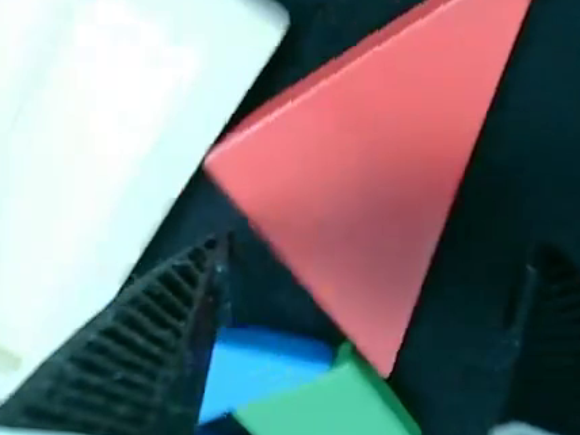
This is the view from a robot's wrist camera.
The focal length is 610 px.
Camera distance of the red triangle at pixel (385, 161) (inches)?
4.6in
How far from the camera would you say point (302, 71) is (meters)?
0.115m
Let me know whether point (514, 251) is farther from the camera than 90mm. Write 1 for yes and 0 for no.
1
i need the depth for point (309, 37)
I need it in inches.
4.4in
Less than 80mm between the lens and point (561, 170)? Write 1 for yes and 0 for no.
0
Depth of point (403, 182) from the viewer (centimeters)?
12.0cm
